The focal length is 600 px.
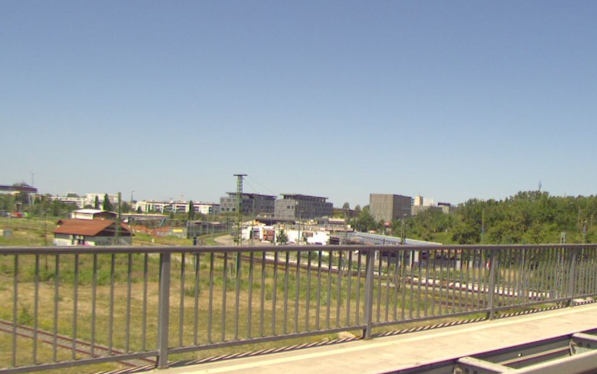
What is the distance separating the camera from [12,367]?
35329mm

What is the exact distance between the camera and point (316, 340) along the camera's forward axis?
44963 mm

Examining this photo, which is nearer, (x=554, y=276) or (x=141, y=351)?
(x=554, y=276)

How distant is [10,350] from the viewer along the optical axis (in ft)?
130

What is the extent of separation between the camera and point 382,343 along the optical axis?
44527mm

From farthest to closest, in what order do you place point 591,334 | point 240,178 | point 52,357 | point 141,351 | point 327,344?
point 240,178 > point 327,344 > point 141,351 > point 52,357 > point 591,334

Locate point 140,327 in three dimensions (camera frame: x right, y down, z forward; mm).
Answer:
(-12405, 10676, 47720)

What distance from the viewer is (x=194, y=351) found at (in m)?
40.5

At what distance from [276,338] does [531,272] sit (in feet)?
126

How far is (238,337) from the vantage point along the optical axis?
149 ft

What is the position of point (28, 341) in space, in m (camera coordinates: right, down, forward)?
(-18.78, 10.37, 42.62)

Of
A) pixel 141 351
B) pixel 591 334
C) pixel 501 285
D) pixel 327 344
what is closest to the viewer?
pixel 591 334

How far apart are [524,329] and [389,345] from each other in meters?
38.5

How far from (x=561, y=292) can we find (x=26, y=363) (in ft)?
115

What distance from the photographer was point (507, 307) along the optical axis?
8.02m

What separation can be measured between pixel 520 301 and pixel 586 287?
6.88 ft

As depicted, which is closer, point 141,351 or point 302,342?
point 141,351

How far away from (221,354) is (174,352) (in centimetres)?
337

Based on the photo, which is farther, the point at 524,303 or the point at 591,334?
the point at 524,303

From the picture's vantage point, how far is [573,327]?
7.36 m

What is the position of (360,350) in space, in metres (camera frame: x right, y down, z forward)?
(4.50, 11.31, 42.27)

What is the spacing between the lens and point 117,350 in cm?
4215

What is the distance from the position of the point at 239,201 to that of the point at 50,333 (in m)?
33.5
